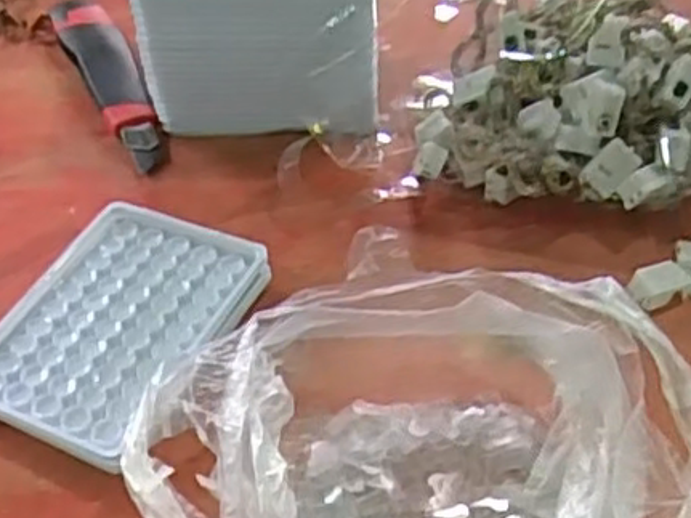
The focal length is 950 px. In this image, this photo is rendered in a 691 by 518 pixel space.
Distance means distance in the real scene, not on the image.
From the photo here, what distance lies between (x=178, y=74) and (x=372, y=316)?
213mm

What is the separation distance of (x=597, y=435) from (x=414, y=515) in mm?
79

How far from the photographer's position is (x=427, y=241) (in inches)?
19.78

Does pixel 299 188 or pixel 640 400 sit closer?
pixel 640 400

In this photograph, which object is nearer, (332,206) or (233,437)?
(233,437)

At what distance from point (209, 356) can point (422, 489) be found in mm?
106

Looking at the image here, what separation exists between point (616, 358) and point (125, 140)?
12.07 inches

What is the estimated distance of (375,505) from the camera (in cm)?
38.8

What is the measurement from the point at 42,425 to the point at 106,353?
0.141ft

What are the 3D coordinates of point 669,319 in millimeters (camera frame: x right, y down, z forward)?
(155, 29, 463)

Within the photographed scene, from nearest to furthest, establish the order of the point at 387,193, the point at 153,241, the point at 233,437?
1. the point at 233,437
2. the point at 153,241
3. the point at 387,193

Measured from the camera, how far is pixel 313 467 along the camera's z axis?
1.306 feet

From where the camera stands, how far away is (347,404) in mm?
422

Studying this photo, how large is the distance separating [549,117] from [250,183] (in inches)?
6.49

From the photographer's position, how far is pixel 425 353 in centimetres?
44.0

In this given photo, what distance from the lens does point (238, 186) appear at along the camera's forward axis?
0.53 meters

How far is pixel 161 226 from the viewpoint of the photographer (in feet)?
1.58

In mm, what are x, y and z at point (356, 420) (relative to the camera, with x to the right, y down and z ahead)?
(5, 71, 417)

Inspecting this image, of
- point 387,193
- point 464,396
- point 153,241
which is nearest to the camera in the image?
point 464,396

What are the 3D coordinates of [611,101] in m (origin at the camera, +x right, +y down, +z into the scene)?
(0.131, -0.077, 0.474)

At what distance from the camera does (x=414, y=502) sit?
39.0 cm

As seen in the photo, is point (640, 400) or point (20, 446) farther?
point (20, 446)

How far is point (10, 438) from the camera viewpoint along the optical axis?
0.42 metres
